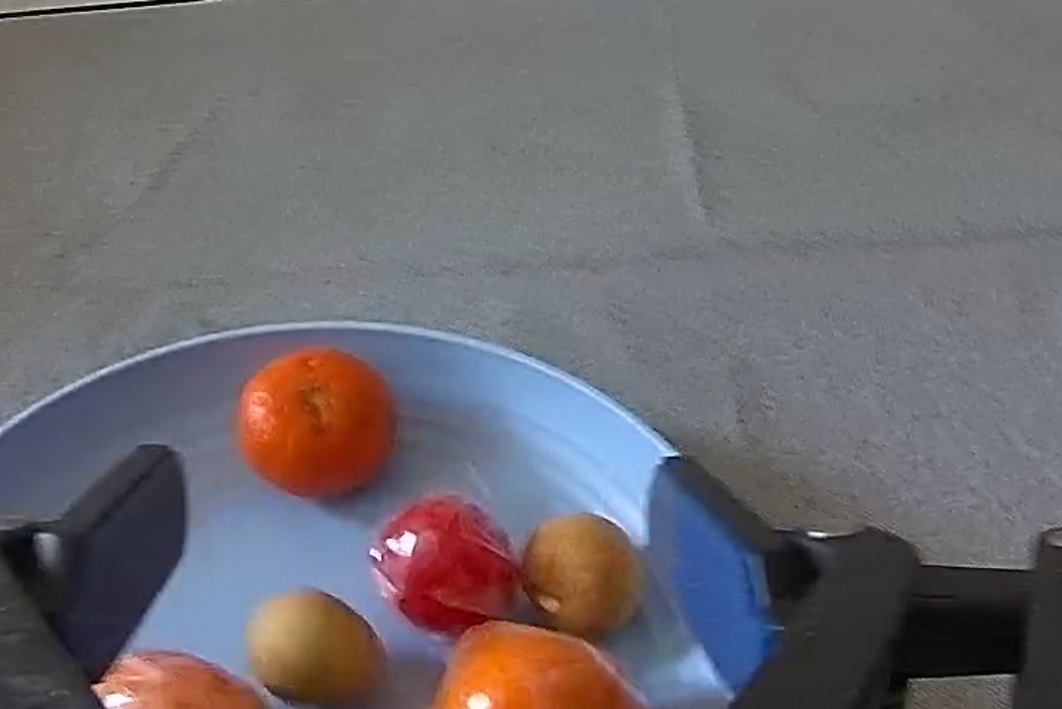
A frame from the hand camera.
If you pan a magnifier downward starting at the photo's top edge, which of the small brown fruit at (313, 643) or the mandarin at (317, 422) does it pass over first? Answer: the mandarin
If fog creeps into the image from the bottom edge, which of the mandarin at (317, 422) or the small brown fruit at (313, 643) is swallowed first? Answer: the small brown fruit
